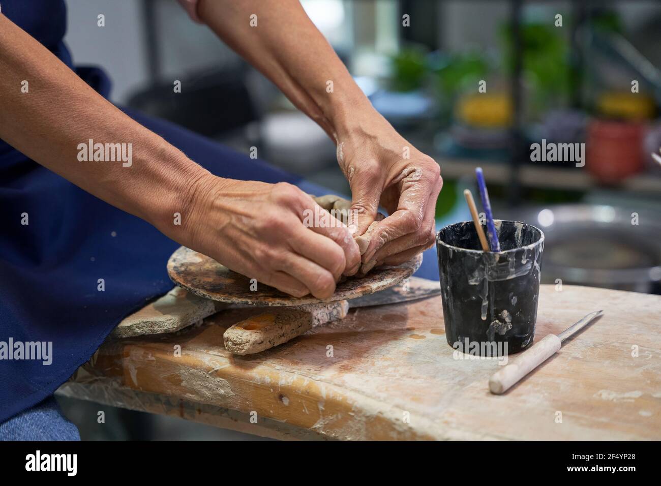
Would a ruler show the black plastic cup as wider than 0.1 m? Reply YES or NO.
NO
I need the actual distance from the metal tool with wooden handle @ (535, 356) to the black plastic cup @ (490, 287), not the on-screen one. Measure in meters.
approx. 0.062 m
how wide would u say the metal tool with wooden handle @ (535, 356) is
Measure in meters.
approx. 0.014 m
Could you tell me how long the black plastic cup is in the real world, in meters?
approx. 0.107 m
